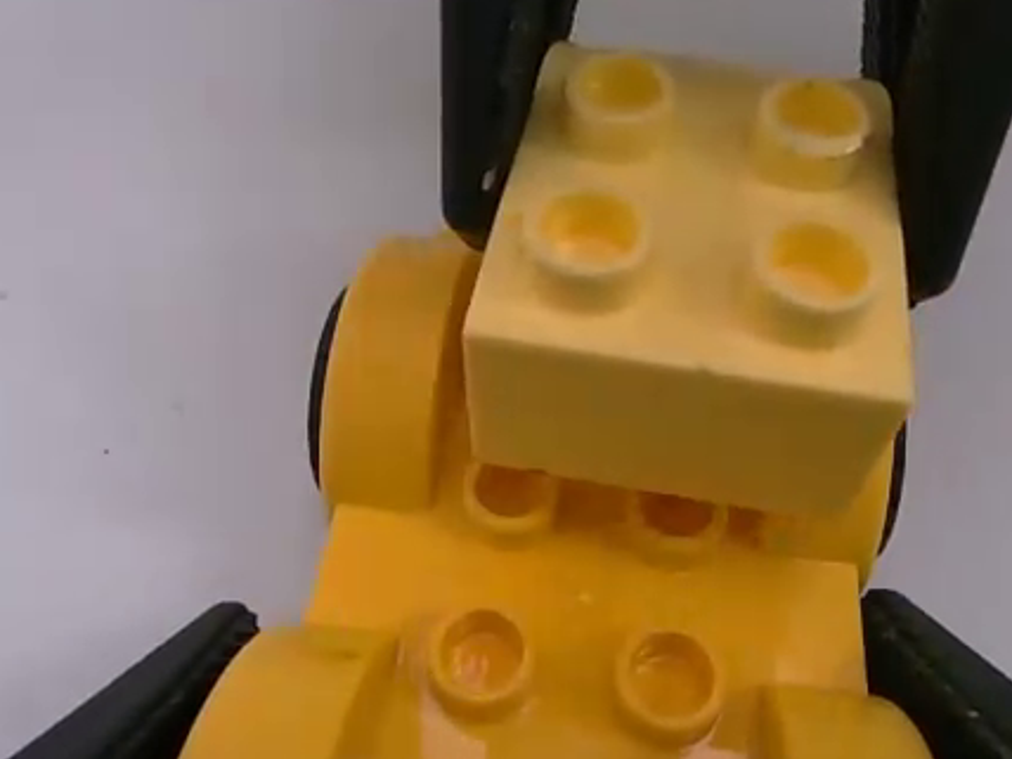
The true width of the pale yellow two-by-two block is 3 cm.
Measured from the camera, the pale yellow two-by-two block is 8 cm away.
